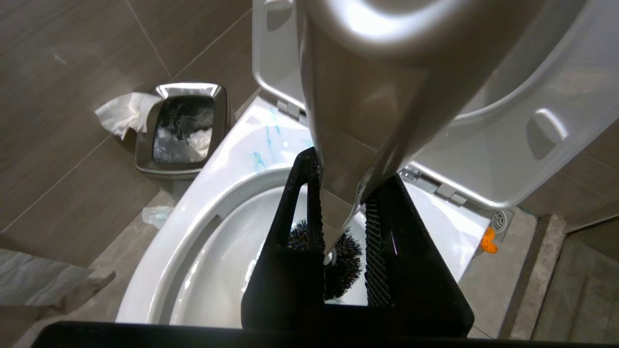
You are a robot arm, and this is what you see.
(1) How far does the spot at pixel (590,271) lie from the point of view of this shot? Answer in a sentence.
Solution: I'd say 78.0 cm.
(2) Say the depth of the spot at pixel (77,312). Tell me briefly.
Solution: 76.3 cm or so.
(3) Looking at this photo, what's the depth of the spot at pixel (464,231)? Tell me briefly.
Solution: 42.6 cm.
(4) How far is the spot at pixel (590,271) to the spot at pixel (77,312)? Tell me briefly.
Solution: Approximately 130.5 cm.
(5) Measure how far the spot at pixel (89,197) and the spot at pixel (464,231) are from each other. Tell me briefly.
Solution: Close to 76.8 cm.
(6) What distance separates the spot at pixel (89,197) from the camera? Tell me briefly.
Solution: 69.9 cm or so.
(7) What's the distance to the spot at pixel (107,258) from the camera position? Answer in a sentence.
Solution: It's 81.7 cm away.
